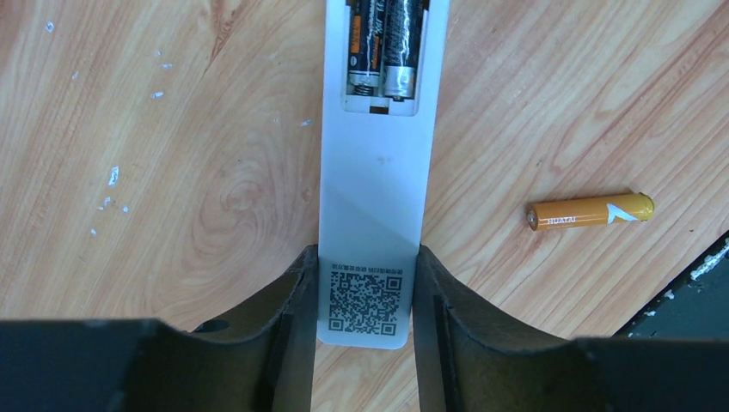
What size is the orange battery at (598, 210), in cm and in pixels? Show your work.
True size ≈ 4.5 cm
Edge pixels: (527, 218), (653, 205)
Size in pixels = √((653 − 527)² + (218 − 205)²) = 127 px
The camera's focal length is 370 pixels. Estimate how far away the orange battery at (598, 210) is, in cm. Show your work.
Distance from the camera = focal length × true size ÷ size in pixels = 370 × 4.5 ÷ 127 = 13.1 cm
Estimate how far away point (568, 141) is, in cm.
13.7
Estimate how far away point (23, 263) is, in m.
0.156
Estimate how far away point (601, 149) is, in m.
0.138
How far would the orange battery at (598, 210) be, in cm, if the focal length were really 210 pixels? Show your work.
Distance from the camera = focal length × true size ÷ size in pixels = 210 × 4.5 ÷ 127 = 7.4 cm
